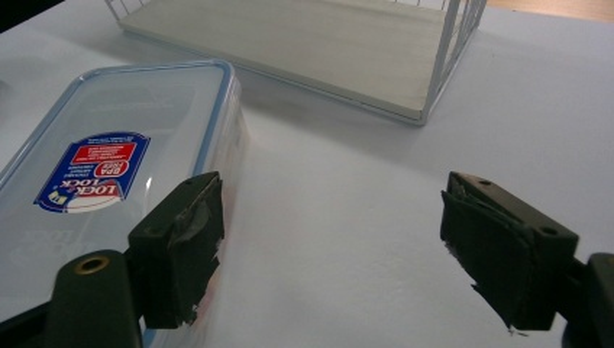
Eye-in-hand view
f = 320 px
- the spot at pixel (20, 84) depth from viewpoint: 356 mm.
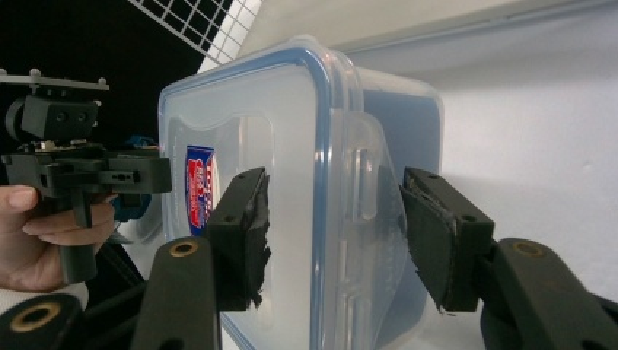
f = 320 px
- the spot at pixel (197, 242) depth from viewpoint: 72 mm.
